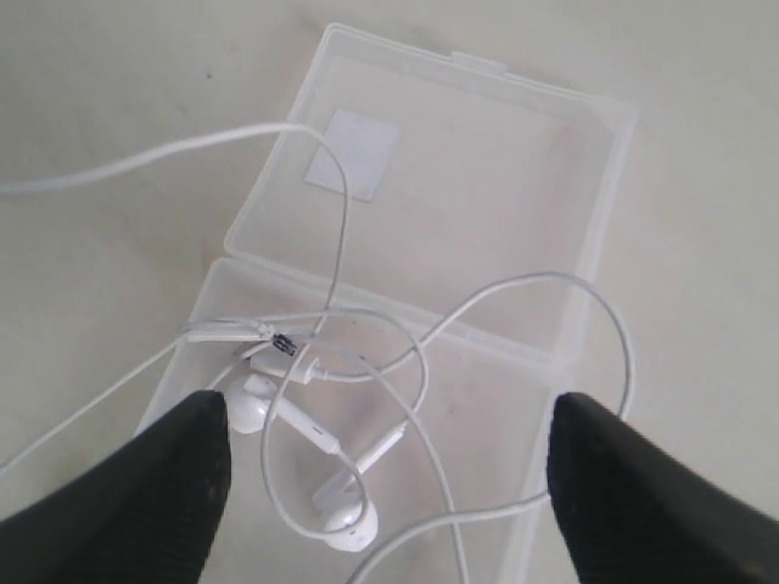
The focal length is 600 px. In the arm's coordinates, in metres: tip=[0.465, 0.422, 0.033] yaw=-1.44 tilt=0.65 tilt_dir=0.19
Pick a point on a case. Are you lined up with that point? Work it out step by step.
Case: pixel (487, 183)
Spot straight below the gripper: (397, 440)
Offset right in the image ≈ 0.031 m
Offset up in the image ≈ 0.087 m
Image right, in the arm's axes = (cos(yaw), sin(yaw)) = (cos(-1.44), sin(-1.44)) = (0.130, -0.991)
Image up, in the arm's axes = (-sin(yaw), cos(yaw)) = (0.991, 0.130)
Move = offset right × image right + offset up × image up = 0.031 × (0.130, -0.991) + 0.087 × (0.991, 0.130) = (0.090, -0.019) m
New position = tip + move = (0.465, 0.422) + (0.090, -0.019) = (0.555, 0.403) m
Distance to move = √(0.090² + (-0.019)²) = 0.092 m
Lined up (within 0.02 m)? 0.092 ≥ 0.02, so no
